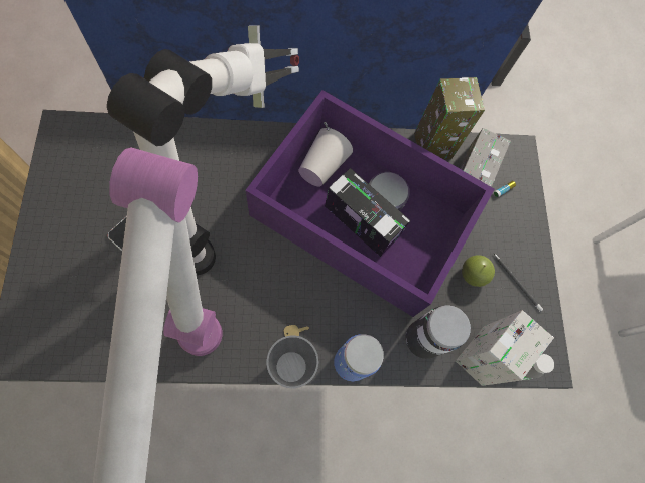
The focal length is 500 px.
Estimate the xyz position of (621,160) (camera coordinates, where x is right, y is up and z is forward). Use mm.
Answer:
(1303, 354, 2167)

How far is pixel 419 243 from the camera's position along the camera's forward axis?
3.297ft

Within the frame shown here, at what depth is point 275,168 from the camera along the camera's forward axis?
3.061 feet

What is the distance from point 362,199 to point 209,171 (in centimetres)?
32.8

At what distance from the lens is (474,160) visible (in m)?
0.999

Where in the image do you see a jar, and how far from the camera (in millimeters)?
[437, 332], 797 millimeters

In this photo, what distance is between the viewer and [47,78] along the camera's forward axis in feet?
6.778

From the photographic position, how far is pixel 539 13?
7.891ft

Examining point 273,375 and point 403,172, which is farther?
point 403,172

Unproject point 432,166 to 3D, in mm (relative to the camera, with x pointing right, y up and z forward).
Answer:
(212, 144, 954)

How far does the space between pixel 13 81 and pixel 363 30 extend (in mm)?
1612

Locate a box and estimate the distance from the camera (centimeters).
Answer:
[485,156], 100.4 centimeters

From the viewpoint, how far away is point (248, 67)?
674 mm

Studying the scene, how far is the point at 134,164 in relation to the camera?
460 mm

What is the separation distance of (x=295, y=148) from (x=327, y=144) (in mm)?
62

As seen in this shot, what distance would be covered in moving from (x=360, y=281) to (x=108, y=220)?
0.504m

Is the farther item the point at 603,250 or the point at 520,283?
the point at 603,250

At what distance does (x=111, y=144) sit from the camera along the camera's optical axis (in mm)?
1024

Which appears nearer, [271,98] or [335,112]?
[335,112]
